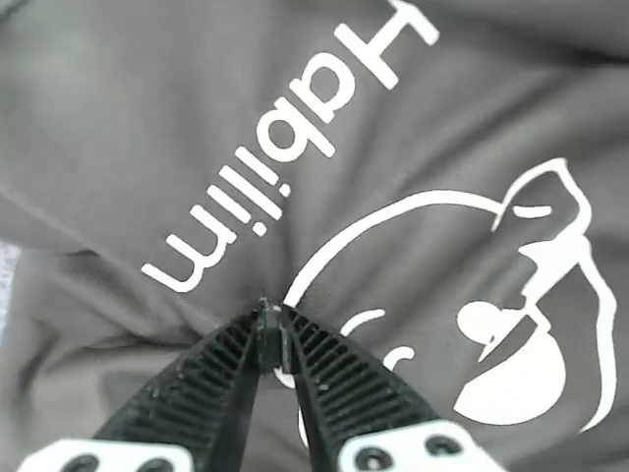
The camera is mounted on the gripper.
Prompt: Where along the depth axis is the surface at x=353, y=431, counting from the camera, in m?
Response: Its depth is about 0.081 m.

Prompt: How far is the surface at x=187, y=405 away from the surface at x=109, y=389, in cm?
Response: About 5.9 cm.

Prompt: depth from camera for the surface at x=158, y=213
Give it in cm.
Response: Estimated at 11.7 cm.

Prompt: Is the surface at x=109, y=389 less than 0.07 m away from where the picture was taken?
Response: No.

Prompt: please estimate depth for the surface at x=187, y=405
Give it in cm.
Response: It's 8.6 cm away.

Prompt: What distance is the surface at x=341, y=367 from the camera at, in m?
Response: The depth is 0.099 m.

